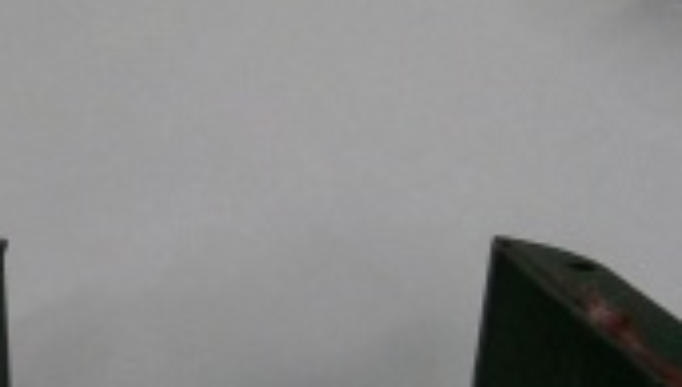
(1) What's the distance to pixel <209, 129> from the camera position? Use centimetres.
Solution: It's about 16.1cm away.
(2) Say the depth of pixel <37, 369>. Use centimetres.
Solution: Its depth is about 12.3cm.
(3) I need to know which of pixel <201, 13> and pixel <293, 329> is farther from the camera.
Solution: Pixel <201, 13> is deeper.
(4) Tell me: pixel <181, 325> or pixel <285, 109>, which is nearer the camera?
Solution: That's pixel <181, 325>.
